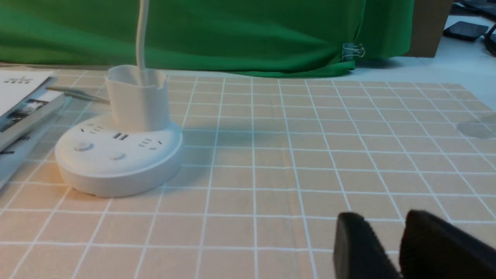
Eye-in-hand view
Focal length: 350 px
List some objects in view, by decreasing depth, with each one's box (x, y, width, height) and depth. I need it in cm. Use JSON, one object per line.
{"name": "brown cardboard box", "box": [405, 0, 48, 57], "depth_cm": 70.5}
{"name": "green cloth", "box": [0, 0, 413, 77], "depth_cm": 62.4}
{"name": "book", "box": [0, 70, 53, 50], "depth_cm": 46.2}
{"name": "book", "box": [0, 88, 65, 63], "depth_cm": 43.7}
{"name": "book", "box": [0, 114, 58, 75], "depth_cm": 40.0}
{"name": "white desk lamp", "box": [55, 0, 128, 197], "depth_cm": 37.2}

